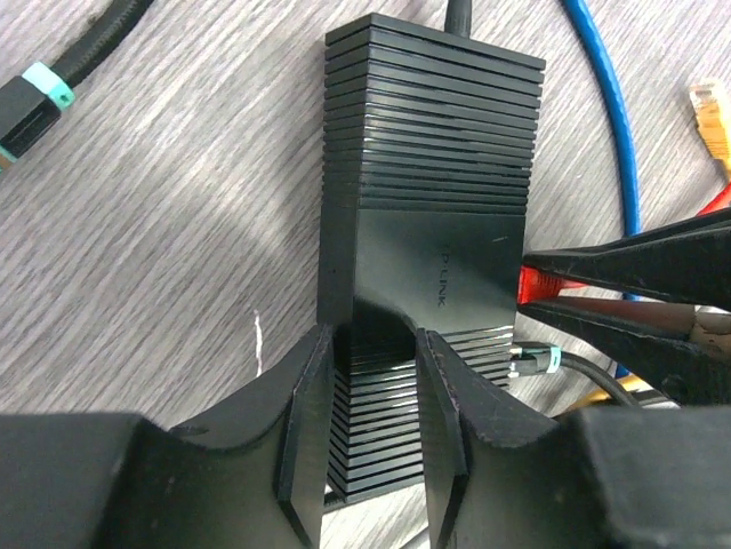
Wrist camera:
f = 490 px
**Question:** Which is closer: the spot at (302,491), the spot at (67,287)?
**Answer:** spot at (302,491)

**Question:** Which one is closer to the lens, the spot at (688,74) or the spot at (142,382), in this image?
**Answer:** spot at (142,382)

**Question:** depth from camera for the spot at (183,335)
(in millimetres) Leave out the unit.
**Answer:** 150

**Question:** The spot at (183,203) — depth? (in millimetres) Leave out the unit.
**Answer:** 143

**Question:** Depth reading at the spot at (224,197)? (in millimetres) Leave out the unit.
**Answer:** 147

